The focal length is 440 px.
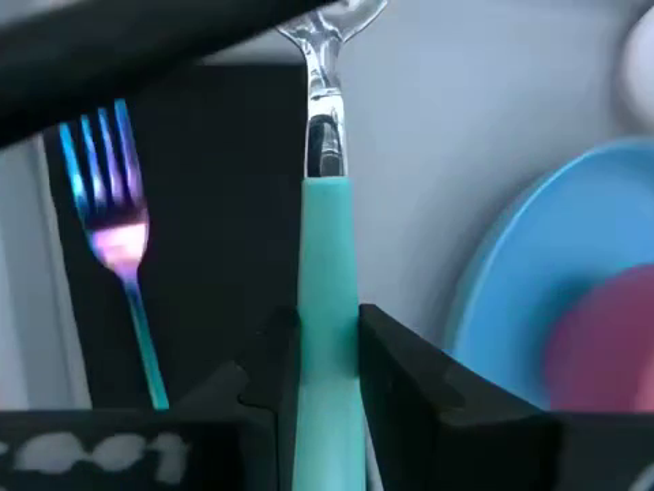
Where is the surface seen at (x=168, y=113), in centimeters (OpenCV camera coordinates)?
(-6.6, -5.4, 17.8)

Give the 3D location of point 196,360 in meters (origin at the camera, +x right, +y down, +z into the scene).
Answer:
(-0.059, 0.052, 0.196)

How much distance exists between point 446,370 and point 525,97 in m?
0.25

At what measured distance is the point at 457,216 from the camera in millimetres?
260

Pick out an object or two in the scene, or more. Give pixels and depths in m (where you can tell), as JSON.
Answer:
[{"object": "fork", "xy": [115, 217], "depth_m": 0.173}, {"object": "clear-ended utensil", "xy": [324, 205]}]

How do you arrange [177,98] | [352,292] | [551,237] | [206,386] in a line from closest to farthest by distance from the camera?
[206,386] → [352,292] → [177,98] → [551,237]

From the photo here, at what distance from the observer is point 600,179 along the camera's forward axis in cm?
28.9

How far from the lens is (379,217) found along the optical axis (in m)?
0.24

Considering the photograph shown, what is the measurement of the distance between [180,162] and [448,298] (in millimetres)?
169

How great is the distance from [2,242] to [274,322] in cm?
12.3

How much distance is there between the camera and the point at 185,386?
195mm

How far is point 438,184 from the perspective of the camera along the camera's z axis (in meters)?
0.25

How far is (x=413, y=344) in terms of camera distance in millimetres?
84

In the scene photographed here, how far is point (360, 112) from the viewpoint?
0.22 metres

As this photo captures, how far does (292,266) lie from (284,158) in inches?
2.01

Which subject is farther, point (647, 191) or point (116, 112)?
point (647, 191)

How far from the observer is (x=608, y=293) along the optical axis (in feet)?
0.84

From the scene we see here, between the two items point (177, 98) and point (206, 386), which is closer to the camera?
point (206, 386)
